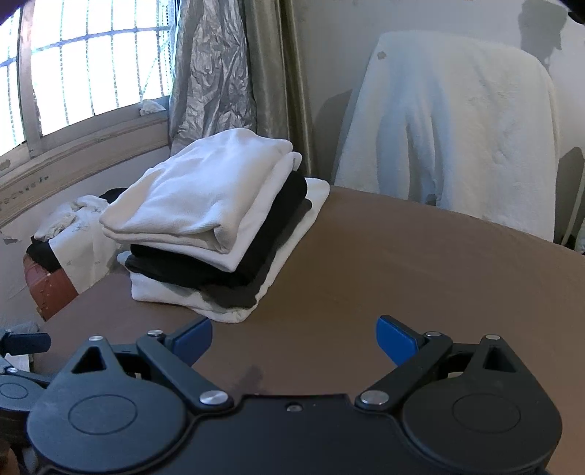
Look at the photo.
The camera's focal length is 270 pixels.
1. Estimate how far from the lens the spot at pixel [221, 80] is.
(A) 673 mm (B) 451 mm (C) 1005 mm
C
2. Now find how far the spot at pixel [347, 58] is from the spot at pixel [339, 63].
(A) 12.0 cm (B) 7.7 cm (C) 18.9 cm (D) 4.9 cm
D
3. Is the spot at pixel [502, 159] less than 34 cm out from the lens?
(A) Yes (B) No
B
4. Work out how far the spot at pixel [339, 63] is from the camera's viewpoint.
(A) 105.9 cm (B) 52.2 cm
A
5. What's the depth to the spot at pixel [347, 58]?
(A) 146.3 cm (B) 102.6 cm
B
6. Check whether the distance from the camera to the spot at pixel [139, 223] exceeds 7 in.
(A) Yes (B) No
A
